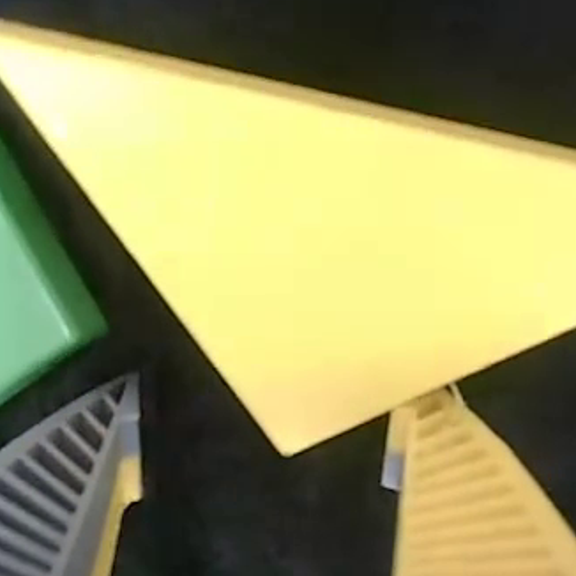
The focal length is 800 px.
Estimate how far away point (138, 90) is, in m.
0.100
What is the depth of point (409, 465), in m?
0.105
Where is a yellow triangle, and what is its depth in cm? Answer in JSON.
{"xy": [356, 255], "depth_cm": 10.3}
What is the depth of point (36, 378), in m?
0.128
